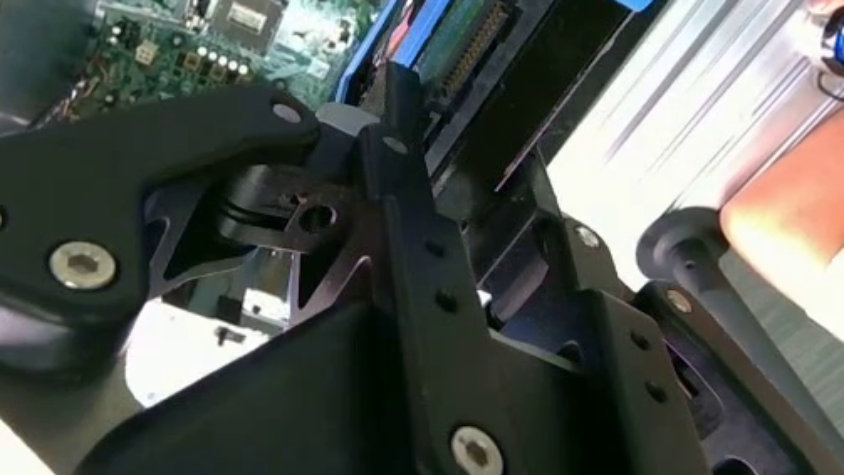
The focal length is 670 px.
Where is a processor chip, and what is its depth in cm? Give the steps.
Location: (247, 17)
Edges: (219, 3), (275, 29)
Apparent size = √((275 − 219)² + (29 − 3)²) = 62 px
Real size ≈ 4.0 cm
Depth = focal length × real size / apparent size = 670 × 4.0 / 62 = 43.2 cm
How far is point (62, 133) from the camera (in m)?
0.082
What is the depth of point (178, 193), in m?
0.091
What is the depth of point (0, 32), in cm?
30.9
